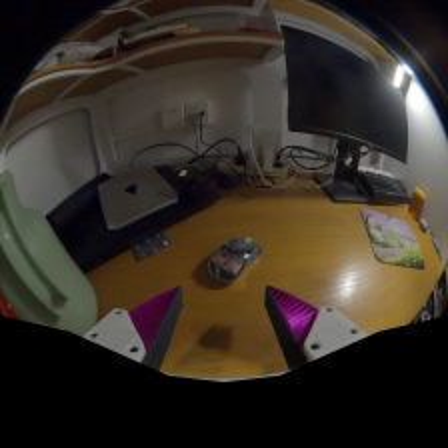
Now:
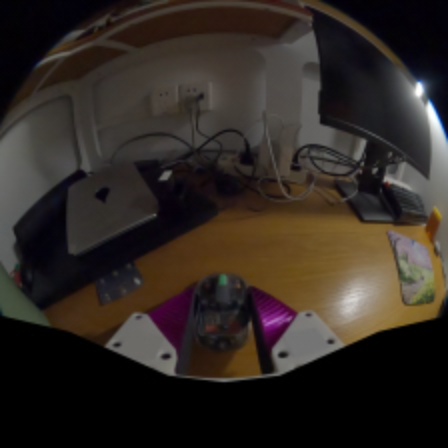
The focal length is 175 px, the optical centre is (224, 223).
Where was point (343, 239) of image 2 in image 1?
[314, 213]
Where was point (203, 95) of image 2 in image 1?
[203, 112]
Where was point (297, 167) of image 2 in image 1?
[278, 164]
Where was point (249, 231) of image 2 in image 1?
[242, 209]
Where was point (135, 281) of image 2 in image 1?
[164, 242]
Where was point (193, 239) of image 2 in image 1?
[203, 216]
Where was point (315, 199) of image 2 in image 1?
[294, 187]
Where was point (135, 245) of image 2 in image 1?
[163, 219]
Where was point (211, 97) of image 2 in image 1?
[209, 113]
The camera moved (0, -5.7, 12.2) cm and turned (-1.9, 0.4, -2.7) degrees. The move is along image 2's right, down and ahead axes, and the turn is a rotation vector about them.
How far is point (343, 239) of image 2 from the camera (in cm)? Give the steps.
In image 1: (314, 213)
Lens distortion: too large to triangulate
Estimated depth ≈ 27.2 cm
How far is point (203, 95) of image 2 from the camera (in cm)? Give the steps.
In image 1: (203, 112)
Lens distortion: too large to triangulate
Estimated depth ≈ 36.5 cm
